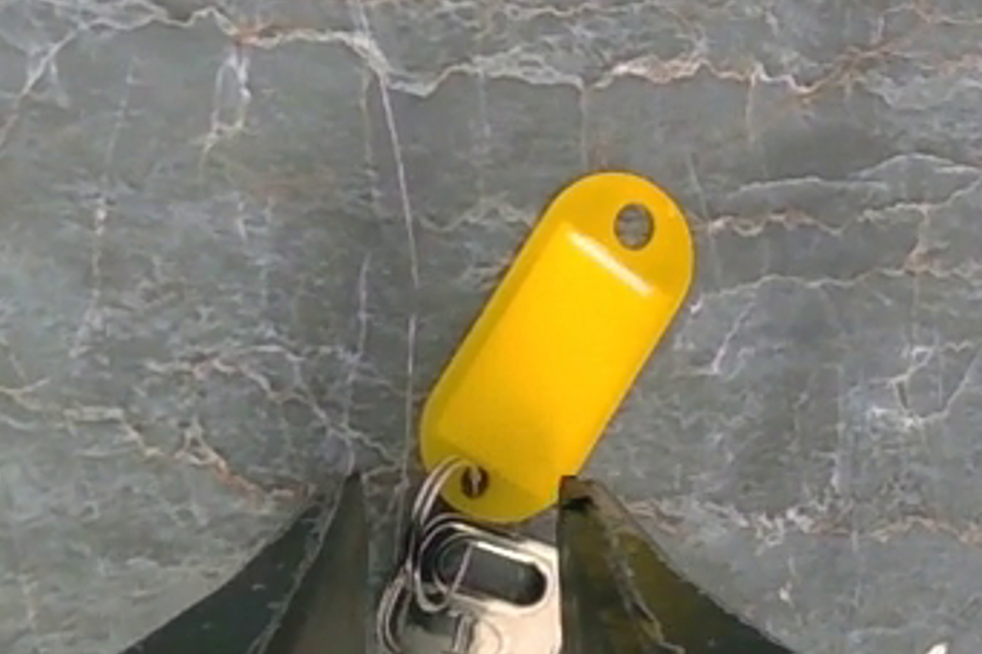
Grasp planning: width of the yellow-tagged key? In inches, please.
Roughly 0.8 inches.
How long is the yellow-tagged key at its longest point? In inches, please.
Roughly 1.9 inches.
